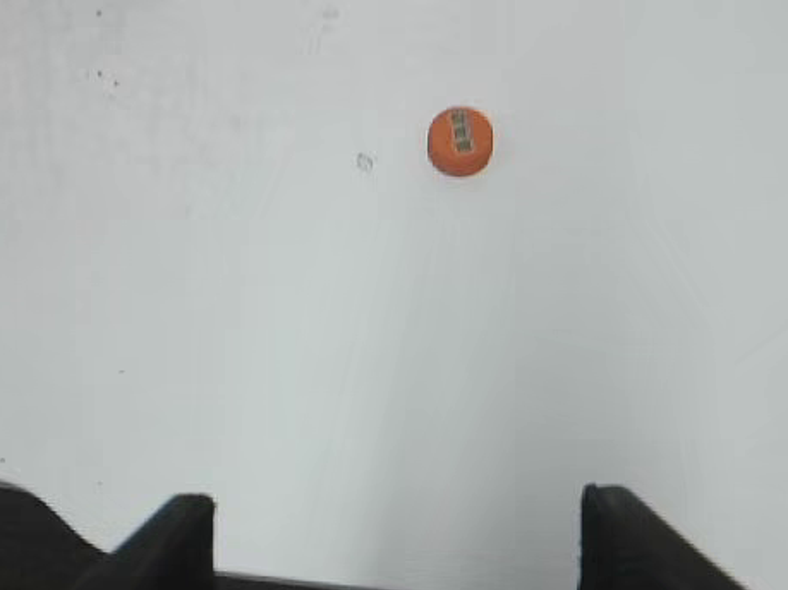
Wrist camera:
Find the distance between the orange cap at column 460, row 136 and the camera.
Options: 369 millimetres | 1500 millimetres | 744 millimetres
369 millimetres
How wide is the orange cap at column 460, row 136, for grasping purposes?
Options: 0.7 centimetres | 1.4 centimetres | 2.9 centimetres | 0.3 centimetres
2.9 centimetres
